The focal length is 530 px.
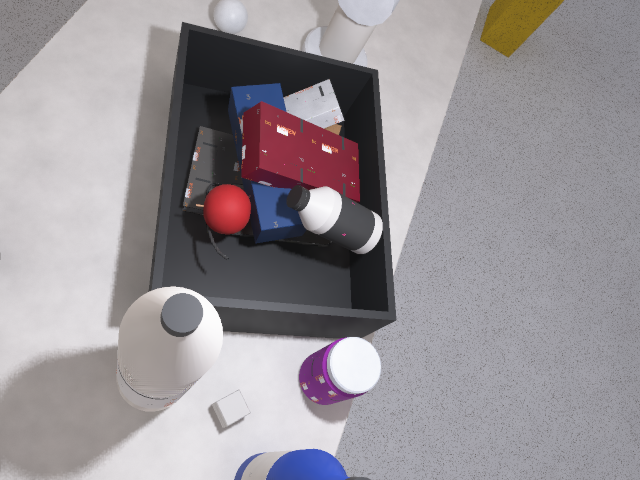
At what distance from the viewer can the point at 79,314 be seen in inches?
25.78

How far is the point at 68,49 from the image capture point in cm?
78.6

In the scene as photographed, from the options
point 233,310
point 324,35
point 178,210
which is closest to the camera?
point 233,310

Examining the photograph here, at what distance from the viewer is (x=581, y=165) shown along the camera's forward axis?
2134mm

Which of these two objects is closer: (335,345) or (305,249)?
(335,345)

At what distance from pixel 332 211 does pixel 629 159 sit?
82.99 inches

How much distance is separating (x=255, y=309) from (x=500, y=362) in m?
1.25

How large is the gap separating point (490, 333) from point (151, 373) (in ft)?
4.69

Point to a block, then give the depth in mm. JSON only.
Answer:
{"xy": [231, 408], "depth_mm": 644}

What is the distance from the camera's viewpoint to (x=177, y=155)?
0.78 meters

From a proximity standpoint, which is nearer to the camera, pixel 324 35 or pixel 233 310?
pixel 233 310

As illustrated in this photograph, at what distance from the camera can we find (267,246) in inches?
30.50

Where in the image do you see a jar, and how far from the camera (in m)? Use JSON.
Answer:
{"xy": [340, 371], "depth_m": 0.619}

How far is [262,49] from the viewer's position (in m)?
0.77

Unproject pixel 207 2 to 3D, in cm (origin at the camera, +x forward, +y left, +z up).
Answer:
(91.2, 19.5, 41.2)

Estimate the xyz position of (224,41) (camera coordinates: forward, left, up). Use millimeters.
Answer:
(749, 136, 283)

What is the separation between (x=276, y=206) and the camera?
68.6 centimetres

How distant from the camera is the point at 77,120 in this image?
749 mm

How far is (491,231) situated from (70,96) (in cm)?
145.1
